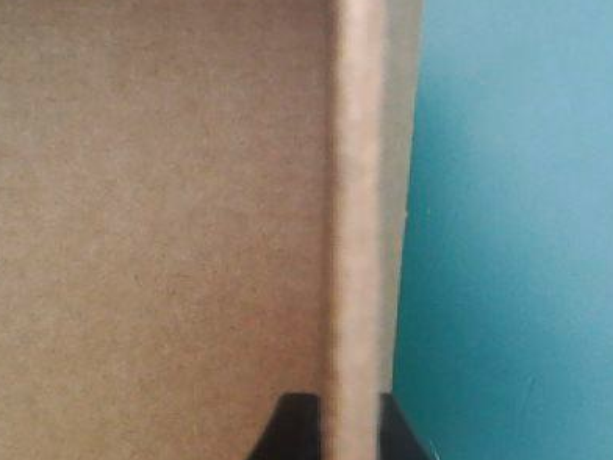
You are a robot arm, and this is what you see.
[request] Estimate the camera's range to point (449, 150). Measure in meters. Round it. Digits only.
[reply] 0.24
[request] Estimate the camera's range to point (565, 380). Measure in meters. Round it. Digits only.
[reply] 0.23
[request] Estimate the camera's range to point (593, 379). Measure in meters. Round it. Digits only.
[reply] 0.23
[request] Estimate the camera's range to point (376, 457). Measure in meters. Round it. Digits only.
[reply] 0.10
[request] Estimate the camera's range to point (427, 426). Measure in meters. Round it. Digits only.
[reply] 0.24
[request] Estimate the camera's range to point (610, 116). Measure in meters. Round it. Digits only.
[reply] 0.23
